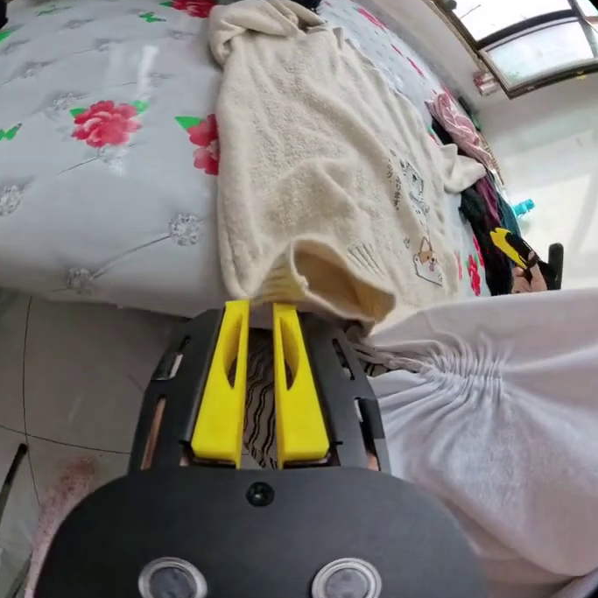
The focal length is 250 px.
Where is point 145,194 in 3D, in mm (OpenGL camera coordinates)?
(-153, 108, -205)

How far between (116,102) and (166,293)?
0.851 ft

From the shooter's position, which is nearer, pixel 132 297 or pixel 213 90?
pixel 132 297

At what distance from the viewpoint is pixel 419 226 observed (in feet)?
1.66

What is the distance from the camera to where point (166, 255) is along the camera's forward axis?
0.21 meters

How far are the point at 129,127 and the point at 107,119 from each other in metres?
0.03

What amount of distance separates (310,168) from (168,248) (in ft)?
0.69

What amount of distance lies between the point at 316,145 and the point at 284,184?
0.360 feet

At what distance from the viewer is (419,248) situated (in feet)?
1.61

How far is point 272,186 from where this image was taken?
28.5 centimetres

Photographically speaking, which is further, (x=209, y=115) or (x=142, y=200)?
(x=209, y=115)

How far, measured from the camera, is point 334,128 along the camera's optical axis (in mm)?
363

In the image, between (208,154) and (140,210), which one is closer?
(140,210)

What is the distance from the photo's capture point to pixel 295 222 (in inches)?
11.55

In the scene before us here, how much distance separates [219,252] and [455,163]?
0.91 meters

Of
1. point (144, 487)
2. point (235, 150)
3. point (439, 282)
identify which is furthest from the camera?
point (439, 282)

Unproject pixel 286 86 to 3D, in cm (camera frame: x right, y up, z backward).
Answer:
(-0.8, 35.5, -32.0)

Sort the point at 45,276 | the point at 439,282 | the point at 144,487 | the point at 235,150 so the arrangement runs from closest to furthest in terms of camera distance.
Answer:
the point at 144,487
the point at 45,276
the point at 235,150
the point at 439,282

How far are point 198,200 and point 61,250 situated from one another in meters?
0.15

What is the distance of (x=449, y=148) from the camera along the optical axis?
2.273 feet

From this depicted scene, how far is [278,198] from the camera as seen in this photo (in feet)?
0.94

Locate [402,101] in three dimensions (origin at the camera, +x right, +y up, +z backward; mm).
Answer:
(347, 615, -595)

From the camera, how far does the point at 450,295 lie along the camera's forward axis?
0.56 m
